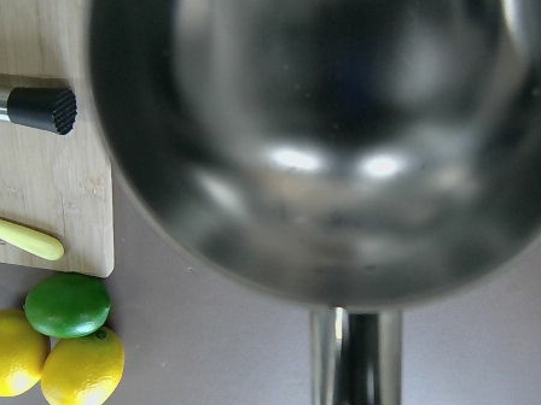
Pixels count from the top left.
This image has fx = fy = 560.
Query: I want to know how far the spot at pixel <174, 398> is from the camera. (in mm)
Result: 552
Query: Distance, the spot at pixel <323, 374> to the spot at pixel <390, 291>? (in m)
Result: 0.047
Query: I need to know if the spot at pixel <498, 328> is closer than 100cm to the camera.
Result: yes
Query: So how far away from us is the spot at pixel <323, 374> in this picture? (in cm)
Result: 11.5
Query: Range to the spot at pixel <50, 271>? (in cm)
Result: 49.0
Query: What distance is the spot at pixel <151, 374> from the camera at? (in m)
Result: 0.539
